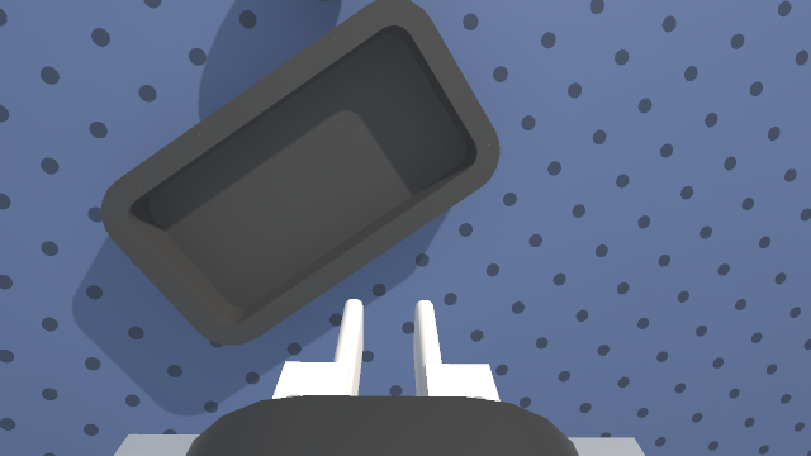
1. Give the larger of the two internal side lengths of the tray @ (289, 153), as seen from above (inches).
4 inches
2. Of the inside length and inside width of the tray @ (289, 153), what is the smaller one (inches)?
2 inches
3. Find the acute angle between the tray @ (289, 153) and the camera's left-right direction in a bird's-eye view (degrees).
33°
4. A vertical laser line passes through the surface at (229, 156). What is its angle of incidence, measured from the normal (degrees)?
0°
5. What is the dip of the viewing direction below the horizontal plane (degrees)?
74°
